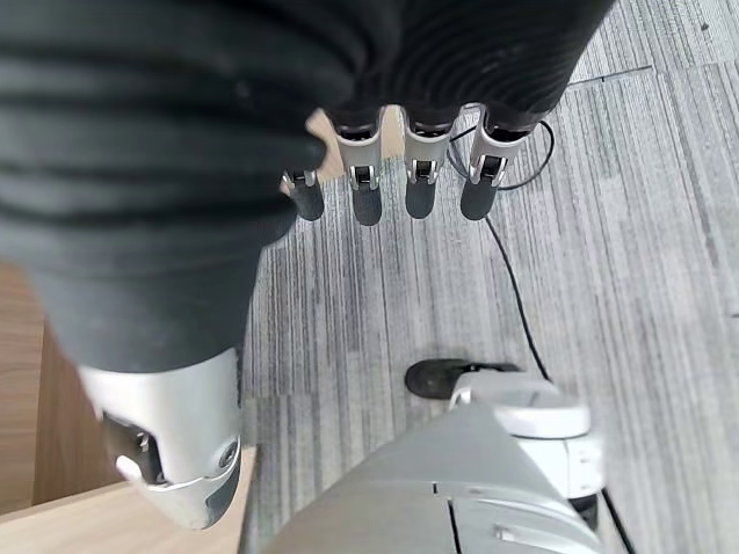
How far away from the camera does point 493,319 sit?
23.20 inches

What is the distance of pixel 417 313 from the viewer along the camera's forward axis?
24.36 inches

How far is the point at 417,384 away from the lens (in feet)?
1.926

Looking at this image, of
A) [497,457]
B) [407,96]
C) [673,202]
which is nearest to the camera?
[407,96]

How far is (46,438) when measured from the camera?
629mm

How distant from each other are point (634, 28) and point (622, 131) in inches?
7.53

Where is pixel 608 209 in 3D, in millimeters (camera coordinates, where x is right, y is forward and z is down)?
(363, 591, -102)

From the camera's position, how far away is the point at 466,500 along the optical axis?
0.458 feet

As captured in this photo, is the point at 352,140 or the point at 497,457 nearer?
the point at 352,140

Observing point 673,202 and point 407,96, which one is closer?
point 407,96

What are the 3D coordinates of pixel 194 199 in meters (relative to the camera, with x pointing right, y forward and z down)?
(-0.024, 0.049, -0.010)

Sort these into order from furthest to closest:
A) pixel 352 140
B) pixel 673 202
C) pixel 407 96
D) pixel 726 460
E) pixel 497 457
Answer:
pixel 673 202
pixel 726 460
pixel 497 457
pixel 352 140
pixel 407 96

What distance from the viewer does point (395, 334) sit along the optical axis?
0.619 meters

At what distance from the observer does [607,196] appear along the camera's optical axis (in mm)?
596

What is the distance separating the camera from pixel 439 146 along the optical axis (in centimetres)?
15.5

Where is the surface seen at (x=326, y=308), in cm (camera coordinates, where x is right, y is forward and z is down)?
(-7.9, 65.8, 5.8)

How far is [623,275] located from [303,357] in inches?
20.42

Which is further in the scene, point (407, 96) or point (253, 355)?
point (253, 355)

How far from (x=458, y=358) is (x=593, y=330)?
194mm

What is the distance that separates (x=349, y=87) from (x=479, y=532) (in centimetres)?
13.7

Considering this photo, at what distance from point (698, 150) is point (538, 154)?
21.9cm

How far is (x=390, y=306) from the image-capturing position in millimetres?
632

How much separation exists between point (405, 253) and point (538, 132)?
0.966 feet
